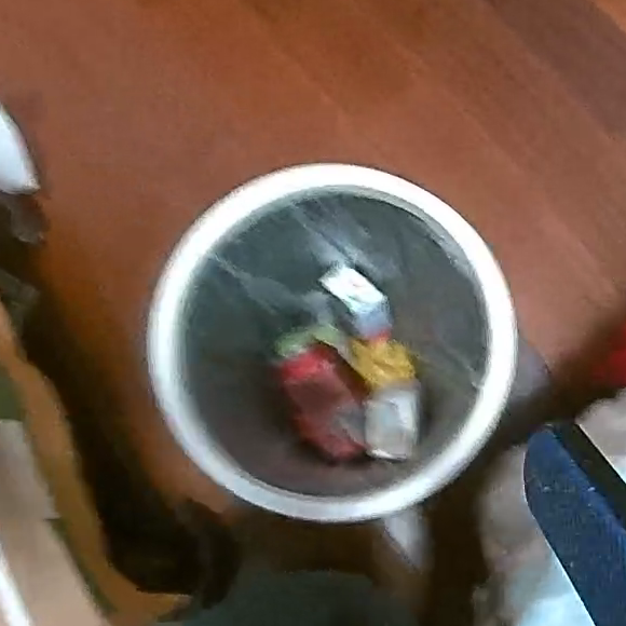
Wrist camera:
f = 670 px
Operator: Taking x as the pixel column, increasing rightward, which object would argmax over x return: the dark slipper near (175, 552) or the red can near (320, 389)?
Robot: The red can.
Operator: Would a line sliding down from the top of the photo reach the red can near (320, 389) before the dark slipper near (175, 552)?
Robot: Yes.
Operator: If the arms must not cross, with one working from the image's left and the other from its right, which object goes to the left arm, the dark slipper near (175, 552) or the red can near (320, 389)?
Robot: The dark slipper.
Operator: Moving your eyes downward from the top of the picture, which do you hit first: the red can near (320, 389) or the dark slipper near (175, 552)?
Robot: The red can.
